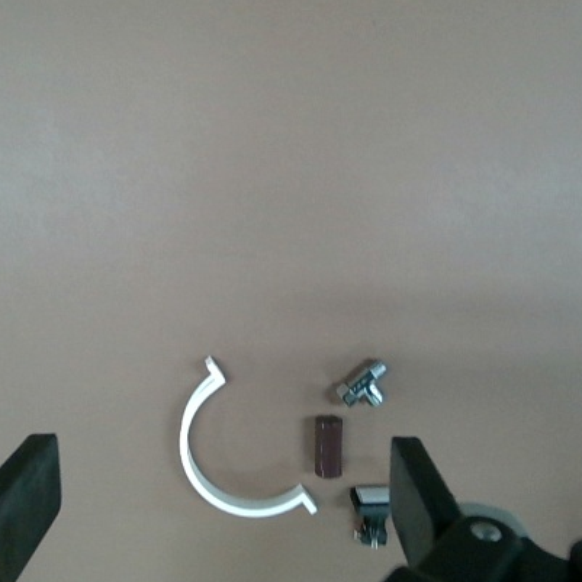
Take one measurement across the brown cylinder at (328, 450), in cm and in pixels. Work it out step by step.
Real span ≈ 6.6 cm
Endpoints: (328, 415), (328, 478)
Span in the image = 478 - 415 = 63 px
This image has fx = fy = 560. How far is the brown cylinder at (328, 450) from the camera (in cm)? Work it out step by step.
Depth = focal length · real span / span in the image = 560 · 6.6 / 63 = 58.7 cm
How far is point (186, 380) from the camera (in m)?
0.603
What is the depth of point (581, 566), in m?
0.095
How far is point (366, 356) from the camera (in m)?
0.619
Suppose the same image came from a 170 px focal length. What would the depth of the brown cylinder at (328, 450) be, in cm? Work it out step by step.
Depth = focal length · real span / span in the image = 170 · 6.6 / 63 = 17.8 cm
